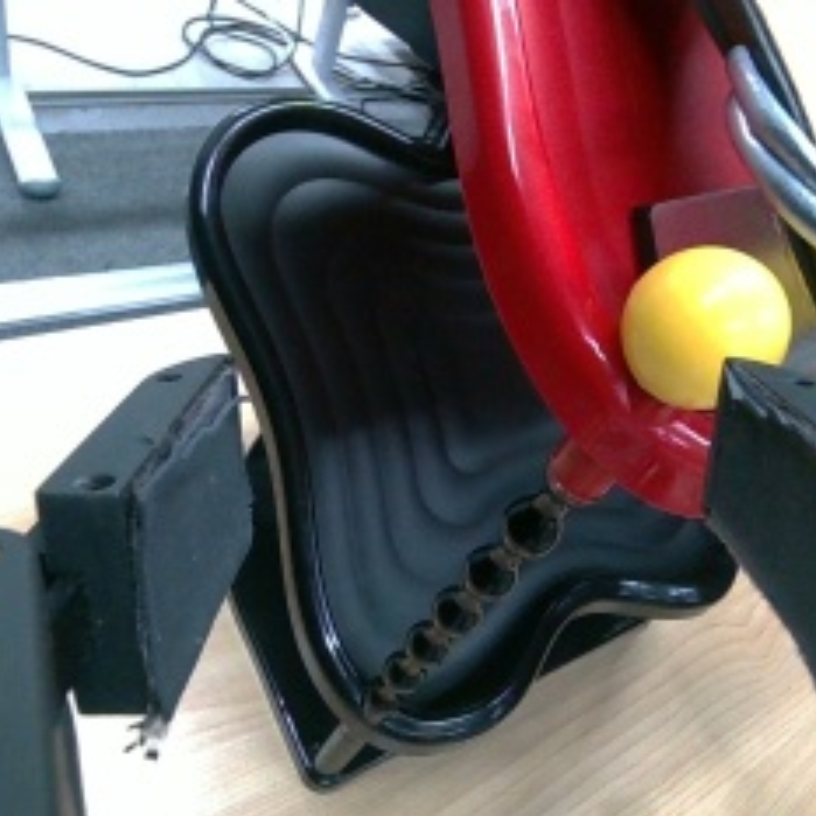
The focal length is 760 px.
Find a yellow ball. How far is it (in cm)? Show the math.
Location: (705, 313)
Edges: (634, 370), (773, 275)
Apparent span = sqrt((773 - 634)**2 + (370 - 275)**2) = 168 px
Real span ~ 3.0 cm
Distance from the camera = focal length * real span / apparent span = 760 * 3.0 / 168 = 13.6 cm
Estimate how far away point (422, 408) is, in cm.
37.6
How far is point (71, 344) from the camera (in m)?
0.50
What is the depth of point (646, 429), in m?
0.16
